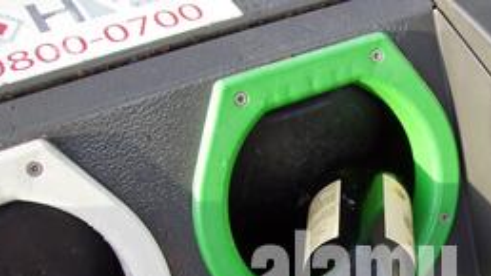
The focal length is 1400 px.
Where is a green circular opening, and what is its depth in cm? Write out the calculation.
Position in the image: (290, 96)
Edges: (198, 236), (423, 84)
Size in pixels = √((423 - 198)² + (236 - 84)²) = 272 px
Physical size ≈ 20.4 cm
Distance = focal length · physical size / size in pixels = 1400 · 20.4 / 272 = 105.0 cm
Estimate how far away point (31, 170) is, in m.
0.97
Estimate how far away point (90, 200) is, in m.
1.00
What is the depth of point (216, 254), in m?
1.05
